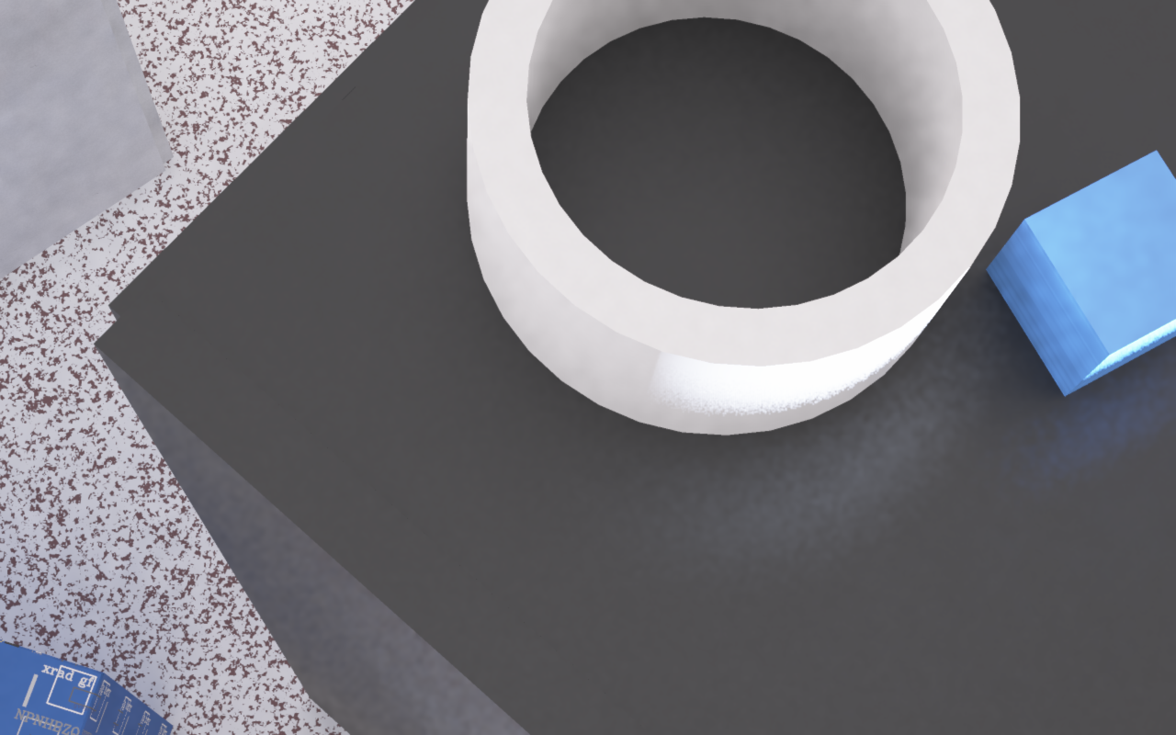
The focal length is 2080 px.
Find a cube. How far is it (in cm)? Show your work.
Location: (1096, 273)
Endpoints: (1066, 197), (1149, 350)
Size in pixels = sqrt((1149 - 1066)**2 + (350 - 197)**2) = 174 px
Actual size ~ 3.4 cm
Distance = focal length * actual size / size in pixels = 2080 * 3.4 / 174 = 40.6 cm
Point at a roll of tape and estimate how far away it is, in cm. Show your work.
Location: (706, 349)
Endpoints: (469, 217), (998, 217)
Size in pixels = 998 - 469 = 529 px
Actual size ~ 9.5 cm
Distance = focal length * actual size / size in pixels = 2080 * 9.5 / 529 = 37.4 cm
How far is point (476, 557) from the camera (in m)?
0.384
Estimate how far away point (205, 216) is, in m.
0.398
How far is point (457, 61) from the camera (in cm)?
41.0
